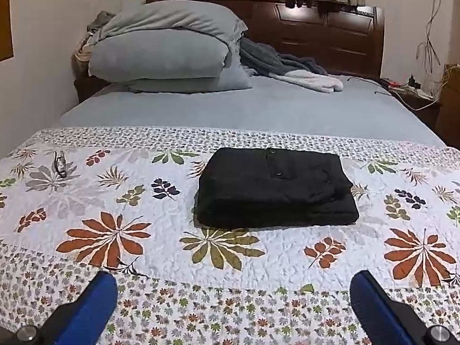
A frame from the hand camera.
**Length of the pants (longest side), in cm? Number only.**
33.0

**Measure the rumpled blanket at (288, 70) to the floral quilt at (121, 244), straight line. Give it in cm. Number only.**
143.1

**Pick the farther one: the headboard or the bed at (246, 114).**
headboard

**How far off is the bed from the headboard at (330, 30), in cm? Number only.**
131.8

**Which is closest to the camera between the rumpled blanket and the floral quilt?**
floral quilt

